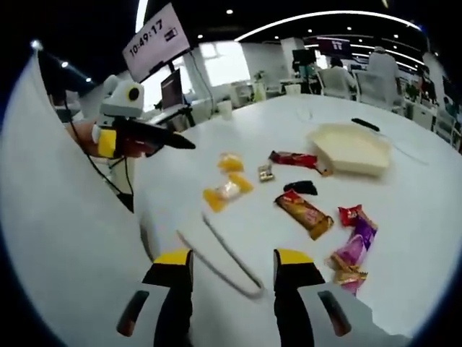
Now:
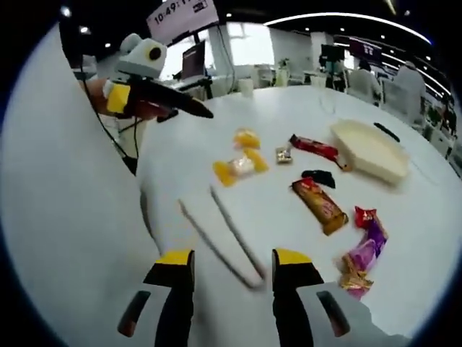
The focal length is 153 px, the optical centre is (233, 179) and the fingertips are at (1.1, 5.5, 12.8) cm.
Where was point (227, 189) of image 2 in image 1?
[218, 214]
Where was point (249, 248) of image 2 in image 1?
[244, 264]
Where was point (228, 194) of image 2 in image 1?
[219, 219]
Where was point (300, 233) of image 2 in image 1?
[288, 242]
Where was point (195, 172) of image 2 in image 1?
[187, 202]
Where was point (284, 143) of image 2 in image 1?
[265, 161]
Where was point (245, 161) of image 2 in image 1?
[230, 186]
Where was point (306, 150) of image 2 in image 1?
[286, 164]
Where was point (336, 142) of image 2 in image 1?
[314, 150]
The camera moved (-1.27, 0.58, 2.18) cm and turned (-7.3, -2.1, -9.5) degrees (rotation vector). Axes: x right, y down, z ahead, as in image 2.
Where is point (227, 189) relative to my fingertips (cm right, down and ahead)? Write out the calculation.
In image 1: (218, 214)
Lens distortion: small
Without the rotation = (218, 214) rotated by (7.3, 2.1, 9.5) degrees = (220, 192)
Shift in x = 220 - 227 = -7 px, too small to triangulate
Depth by eye ≈ 21.4 cm
Right of the camera = (x - centre x) · depth / focal length = (227 - 233) · 21.4 / 153 = -0.8 cm
Down from the camera = (y - centre y) · depth / focal length = (189 - 179) · 21.4 / 153 = 1.4 cm
From the fingertips = (right, down, depth) - fingertips = (-0.8, 1.4, 21.4) - (1.1, 5.5, 12.8) = (-1.9, -4.1, 8.6) cm
Would the fingertips close on that exact spot? no
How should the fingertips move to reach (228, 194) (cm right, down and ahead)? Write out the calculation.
In image 1: (219, 219)
Lens distortion: small
Without the rotation = (219, 219) rotated by (7.3, 2.1, 9.5) degrees = (220, 196)
Shift in x = 220 - 228 = -8 px, too small to triangulate
Depth by eye ≈ 20.6 cm
Right of the camera = (x - centre x) · depth / focal length = (228 - 233) · 20.6 / 153 = -0.7 cm
Down from the camera = (y - centre y) · depth / focal length = (194 - 179) · 20.6 / 153 = 2.0 cm
From the fingertips = (right, down, depth) - fingertips = (-0.7, 2.0, 20.6) - (1.1, 5.5, 12.8) = (-1.8, -3.5, 7.8) cm
Would the fingertips close on that exact spot? no
